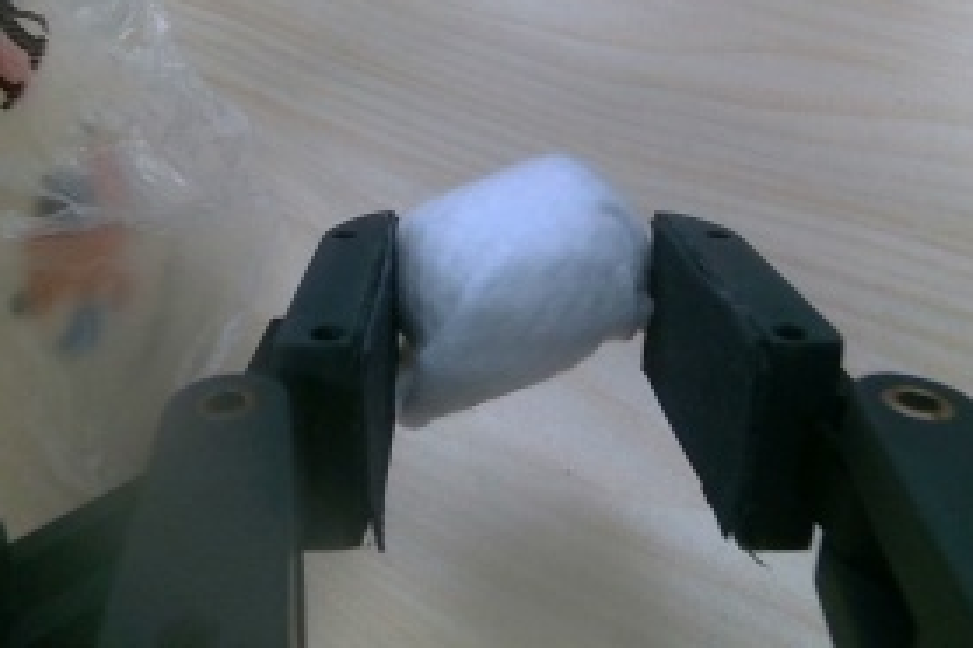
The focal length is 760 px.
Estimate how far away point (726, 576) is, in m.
0.155
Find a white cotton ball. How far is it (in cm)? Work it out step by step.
Location: (523, 253)
Opposite edges: (404, 319), (647, 228)
Size in the image = sqrt((647 - 404)^2 + (319 - 228)^2) = 259 px
True size: about 3.5 cm
Distance = focal length * true size / size in the image = 760 * 3.5 / 259 = 10.3 cm
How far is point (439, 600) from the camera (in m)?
0.161
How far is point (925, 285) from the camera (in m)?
0.182
